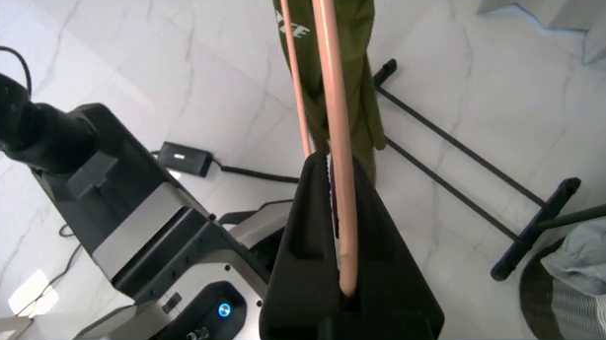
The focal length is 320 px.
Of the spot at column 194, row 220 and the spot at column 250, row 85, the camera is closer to the spot at column 194, row 220.
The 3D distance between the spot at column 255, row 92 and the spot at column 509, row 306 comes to 1.14m.
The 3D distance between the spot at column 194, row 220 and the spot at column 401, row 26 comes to 1.20m.
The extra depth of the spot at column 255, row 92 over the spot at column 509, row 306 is 0.36m.
